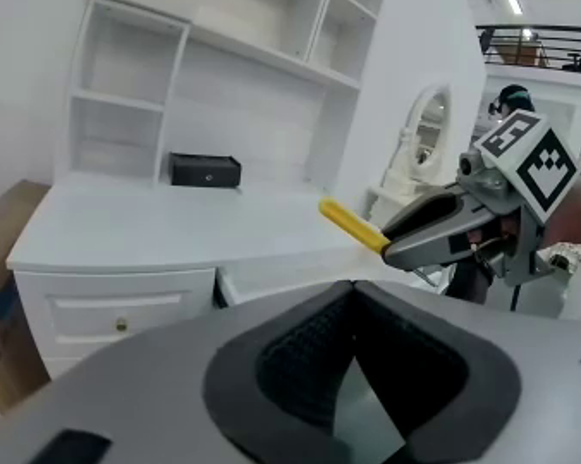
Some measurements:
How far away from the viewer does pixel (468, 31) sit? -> around 138.4 cm
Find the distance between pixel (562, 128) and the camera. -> around 227.5 cm
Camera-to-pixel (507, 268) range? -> around 19.8 cm
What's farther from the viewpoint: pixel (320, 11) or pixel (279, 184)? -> pixel (279, 184)
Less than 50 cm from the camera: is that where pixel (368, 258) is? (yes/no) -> no
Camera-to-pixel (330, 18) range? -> around 90.3 cm
